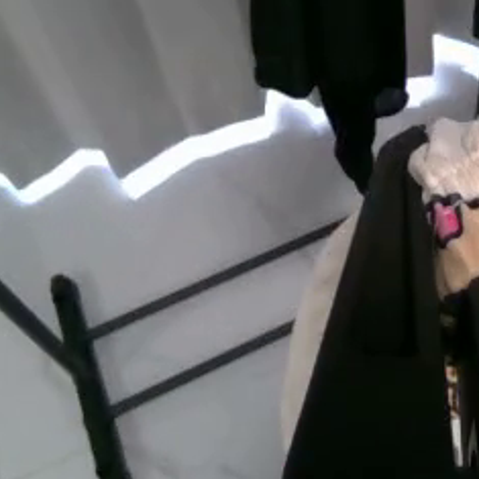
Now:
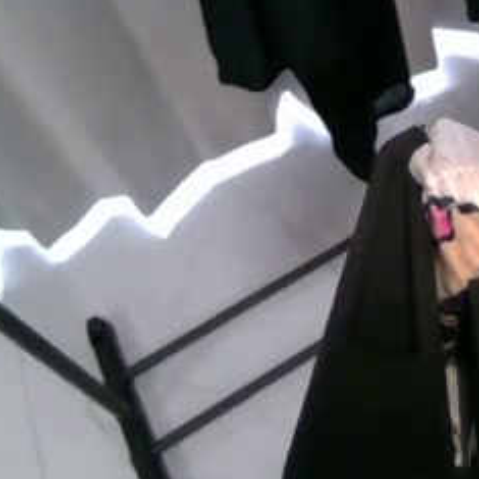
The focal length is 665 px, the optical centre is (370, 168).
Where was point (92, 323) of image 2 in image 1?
[57, 280]
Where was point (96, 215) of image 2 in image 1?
[71, 166]
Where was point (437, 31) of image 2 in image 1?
[436, 38]
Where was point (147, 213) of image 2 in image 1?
[122, 173]
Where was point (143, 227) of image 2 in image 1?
[116, 186]
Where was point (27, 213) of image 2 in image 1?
[2, 162]
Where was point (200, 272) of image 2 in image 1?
[172, 243]
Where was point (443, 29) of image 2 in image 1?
[441, 36]
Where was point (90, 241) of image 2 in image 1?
[64, 198]
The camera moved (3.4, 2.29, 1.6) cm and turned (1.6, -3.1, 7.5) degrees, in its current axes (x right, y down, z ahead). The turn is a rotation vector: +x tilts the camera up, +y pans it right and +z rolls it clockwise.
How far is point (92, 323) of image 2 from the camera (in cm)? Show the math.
In image 1: (57, 280)
Lens distortion: small
Without the rotation = (57, 280) rotated by (-1.6, 3.1, -7.5) degrees = (116, 333)
Parallax in x = 116 - 92 = 24 px
Pixels from centre = 116 - 370 = -254 px
Depth = (focal length * move right - pixels from centre * move ahead) / parallax = (665 * 3.4 - (-254) * 1.6) / 24 = (2261 - (-406.4)) / 24 = 2667.4 / 24 = 111.1 cm
